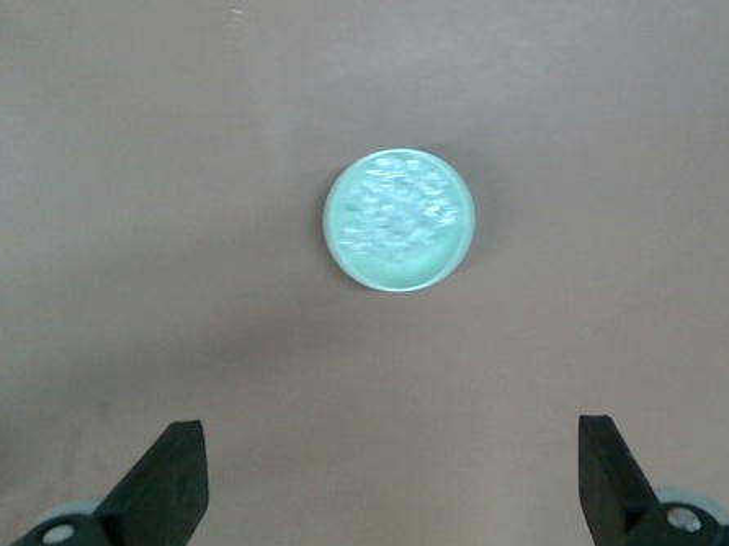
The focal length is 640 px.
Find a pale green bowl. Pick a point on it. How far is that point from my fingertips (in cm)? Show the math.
Where the fingertips would meet: pixel (393, 429), depth: about 16.4 cm
Pale green bowl: pixel (425, 265), depth: about 61.2 cm
Ahead = object depth - fingertip depth = 61.2 - 16.4 = 44.8 cm
Right of the fingertips: about 0.2 cm
Down from the fingertips: about 0.5 cm
Distance = sqrt(ahead^2 + right^2 + down^2) = sqrt(44.8^2 + 0.2^2 + 0.5^2) = 44.8 cm
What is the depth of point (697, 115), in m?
0.661
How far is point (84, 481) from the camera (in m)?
0.637
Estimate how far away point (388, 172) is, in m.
0.607
